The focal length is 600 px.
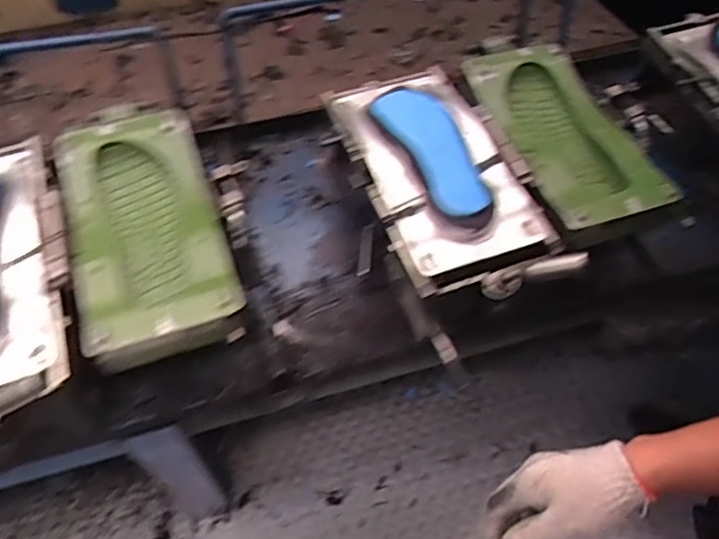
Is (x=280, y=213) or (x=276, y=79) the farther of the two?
(x=276, y=79)

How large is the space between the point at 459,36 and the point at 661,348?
93.0cm

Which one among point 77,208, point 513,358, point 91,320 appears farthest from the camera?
point 513,358

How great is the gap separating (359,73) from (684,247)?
701 mm

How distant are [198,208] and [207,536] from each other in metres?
0.858

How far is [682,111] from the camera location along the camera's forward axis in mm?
966

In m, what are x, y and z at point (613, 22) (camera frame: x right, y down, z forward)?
(0.546, -0.531, 1.297)

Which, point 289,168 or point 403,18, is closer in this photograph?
point 289,168

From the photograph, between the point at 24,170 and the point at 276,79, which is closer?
the point at 24,170

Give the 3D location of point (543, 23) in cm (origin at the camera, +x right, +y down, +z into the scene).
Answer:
(40.4, -54.2, 132.8)

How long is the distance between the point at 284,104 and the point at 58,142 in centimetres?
46.5

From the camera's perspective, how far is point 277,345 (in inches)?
33.77

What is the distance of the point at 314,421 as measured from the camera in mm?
1503

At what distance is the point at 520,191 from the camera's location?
2.656 feet

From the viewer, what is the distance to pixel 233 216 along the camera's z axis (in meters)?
0.771

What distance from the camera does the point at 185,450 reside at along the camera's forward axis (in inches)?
39.67

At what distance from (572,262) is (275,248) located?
0.469 m

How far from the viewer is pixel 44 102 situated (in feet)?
4.018

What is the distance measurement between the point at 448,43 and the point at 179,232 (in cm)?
78.9

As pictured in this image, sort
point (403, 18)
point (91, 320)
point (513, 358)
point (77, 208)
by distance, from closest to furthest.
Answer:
point (91, 320) < point (77, 208) < point (403, 18) < point (513, 358)

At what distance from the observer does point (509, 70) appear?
0.964 metres

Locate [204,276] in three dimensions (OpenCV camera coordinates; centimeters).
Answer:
(-18.8, 0.9, 73.3)

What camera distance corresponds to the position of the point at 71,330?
2.263 ft
